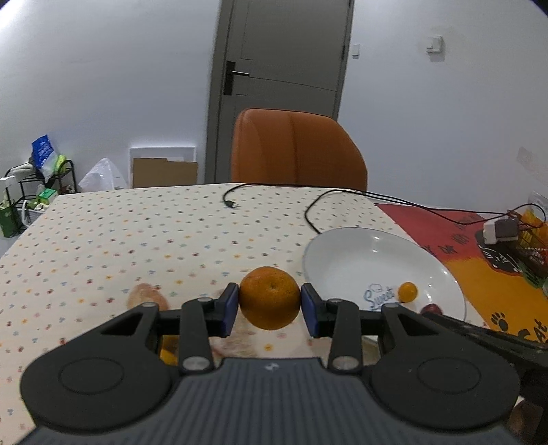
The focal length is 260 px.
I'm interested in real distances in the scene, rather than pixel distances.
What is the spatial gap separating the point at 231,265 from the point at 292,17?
5.485 ft

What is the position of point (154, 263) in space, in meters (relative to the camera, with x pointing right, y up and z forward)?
(-0.140, -0.041, 0.283)

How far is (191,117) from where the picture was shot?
4.705 feet

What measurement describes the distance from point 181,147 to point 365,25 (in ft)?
4.712

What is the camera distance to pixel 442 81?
0.734m

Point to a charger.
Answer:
(500,231)

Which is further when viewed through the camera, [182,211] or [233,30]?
[233,30]

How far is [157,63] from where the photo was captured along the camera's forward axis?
3.927 feet

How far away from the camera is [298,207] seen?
1.518ft

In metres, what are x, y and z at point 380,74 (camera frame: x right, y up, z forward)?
(0.600, 0.851, 1.122)

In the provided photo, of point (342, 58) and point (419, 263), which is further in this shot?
point (342, 58)

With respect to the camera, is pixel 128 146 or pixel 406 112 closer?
pixel 406 112

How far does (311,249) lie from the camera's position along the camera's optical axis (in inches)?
11.30

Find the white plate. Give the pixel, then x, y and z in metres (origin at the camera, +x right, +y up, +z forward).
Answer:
[349, 253], at (0.102, -0.032, 0.322)

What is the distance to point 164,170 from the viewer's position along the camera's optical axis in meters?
1.494

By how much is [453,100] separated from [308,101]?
1011mm

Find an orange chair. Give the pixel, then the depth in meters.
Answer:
(298,151), 0.703 meters

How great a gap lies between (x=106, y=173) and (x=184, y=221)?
1.285m

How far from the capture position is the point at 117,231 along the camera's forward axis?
0.326m

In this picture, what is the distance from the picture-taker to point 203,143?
153.8 centimetres
